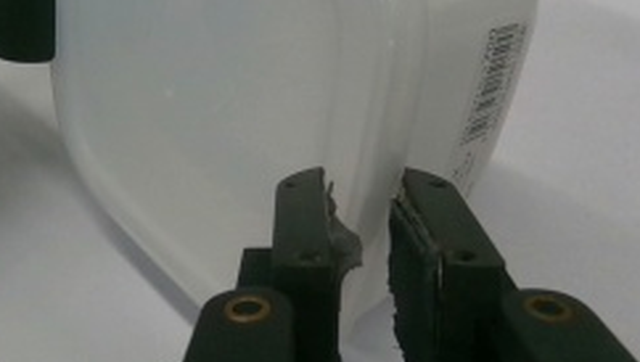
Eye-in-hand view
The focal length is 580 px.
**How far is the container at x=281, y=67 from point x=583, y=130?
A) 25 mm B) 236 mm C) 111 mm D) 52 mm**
C)

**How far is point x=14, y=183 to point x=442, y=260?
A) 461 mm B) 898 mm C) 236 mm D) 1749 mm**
C)

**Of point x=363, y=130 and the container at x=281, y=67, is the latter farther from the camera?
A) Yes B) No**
A)

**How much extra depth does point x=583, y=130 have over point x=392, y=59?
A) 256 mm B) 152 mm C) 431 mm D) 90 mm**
D)

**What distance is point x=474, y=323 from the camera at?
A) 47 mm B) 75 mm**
B)

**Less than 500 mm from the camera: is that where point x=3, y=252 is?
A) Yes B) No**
A)

